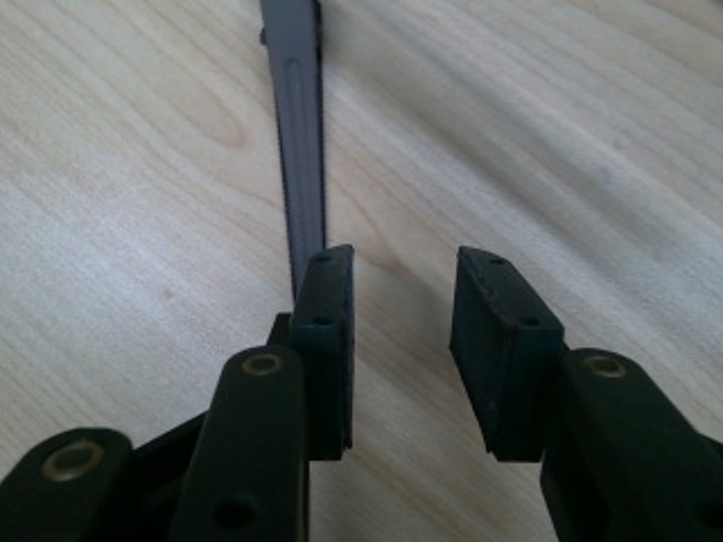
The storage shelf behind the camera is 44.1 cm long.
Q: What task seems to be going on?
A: The gripper seems to be approaching an object on the surface, perhaps to pick it up.
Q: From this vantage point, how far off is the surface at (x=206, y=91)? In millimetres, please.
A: About 120 mm.
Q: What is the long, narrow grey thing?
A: It is a slim, tapering grey tool-like object with a groove along it and fine ridges on its edges.
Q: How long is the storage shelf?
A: 44.1 cm
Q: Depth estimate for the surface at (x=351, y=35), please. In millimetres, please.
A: About 120 mm.
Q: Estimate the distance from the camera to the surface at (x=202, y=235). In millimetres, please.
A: About 119 mm.
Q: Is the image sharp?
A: No, slightly blurry.
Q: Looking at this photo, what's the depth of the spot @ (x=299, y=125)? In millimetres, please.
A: About 114 mm.
